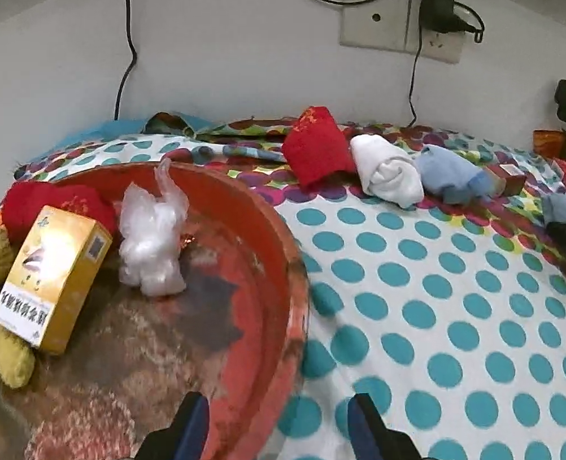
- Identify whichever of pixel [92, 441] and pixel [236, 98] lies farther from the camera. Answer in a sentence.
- Pixel [236, 98] is deeper.
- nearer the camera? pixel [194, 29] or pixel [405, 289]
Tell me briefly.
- Looks like pixel [405, 289].
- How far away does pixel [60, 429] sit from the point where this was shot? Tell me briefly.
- Approximately 14 cm.
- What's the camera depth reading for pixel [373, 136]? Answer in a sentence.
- That's 33 cm.
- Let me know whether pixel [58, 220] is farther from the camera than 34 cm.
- Nope
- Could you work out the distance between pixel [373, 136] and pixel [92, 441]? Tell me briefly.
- Close to 33 cm.
